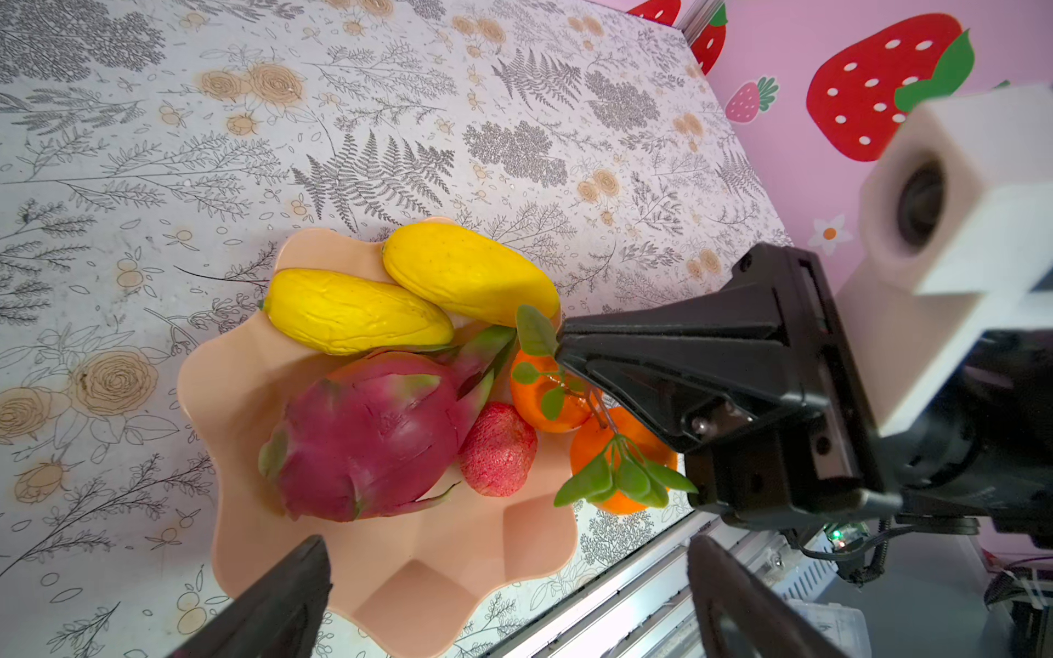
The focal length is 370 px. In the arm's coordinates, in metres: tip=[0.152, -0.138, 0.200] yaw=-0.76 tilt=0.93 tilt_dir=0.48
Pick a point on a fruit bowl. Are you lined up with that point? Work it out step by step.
Fruit bowl: pixel (418, 567)
Where the gripper would land, going straight down: (404, 526)
Error right in the image ≈ 0.009 m
Error up in the image ≈ -0.021 m
Image right, in the arm's axes = (cos(yaw), sin(yaw)) = (cos(-0.76), sin(-0.76)) = (0.725, -0.689)
Image up, in the arm's axes = (-sin(yaw), cos(yaw)) = (0.689, 0.725)
Move = error right × image right + error up × image up = 0.009 × (0.725, -0.689) + (-0.021) × (0.689, 0.725) = (-0.008, -0.021) m
New position = tip + move = (0.152, -0.138) + (-0.008, -0.021) = (0.144, -0.159) m
Distance to move = √((-0.008)² + (-0.021)²) = 0.022 m
Lined up (within 0.02 m)? 0.022 ≥ 0.02, so no
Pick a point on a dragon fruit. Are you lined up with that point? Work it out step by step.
Dragon fruit: pixel (367, 440)
Where the gripper would land, going straight down: (404, 526)
Error right in the image ≈ -0.034 m
Error up in the image ≈ 0.040 m
Image right, in the arm's axes = (cos(yaw), sin(yaw)) = (cos(-0.76), sin(-0.76)) = (0.725, -0.689)
Image up, in the arm's axes = (-sin(yaw), cos(yaw)) = (0.689, 0.725)
Move = error right × image right + error up × image up = -0.034 × (0.725, -0.689) + 0.040 × (0.689, 0.725) = (0.003, 0.052) m
New position = tip + move = (0.152, -0.138) + (0.003, 0.052) = (0.155, -0.086) m
Distance to move = √(0.003² + 0.052²) = 0.052 m
Lined up (within 0.02 m)? 0.052 ≥ 0.02, so no
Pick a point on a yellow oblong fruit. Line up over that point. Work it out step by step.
Yellow oblong fruit: pixel (341, 313)
Where the gripper would land, going straight down: (404, 526)
Error right in the image ≈ -0.056 m
Error up in the image ≈ 0.111 m
Image right, in the arm's axes = (cos(yaw), sin(yaw)) = (cos(-0.76), sin(-0.76)) = (0.725, -0.689)
Image up, in the arm's axes = (-sin(yaw), cos(yaw)) = (0.689, 0.725)
Move = error right × image right + error up × image up = -0.056 × (0.725, -0.689) + 0.111 × (0.689, 0.725) = (0.036, 0.119) m
New position = tip + move = (0.152, -0.138) + (0.036, 0.119) = (0.188, -0.019) m
Distance to move = √(0.036² + 0.119²) = 0.124 m
Lined up before moving (within 0.02 m)? 0.124 ≥ 0.02, so no
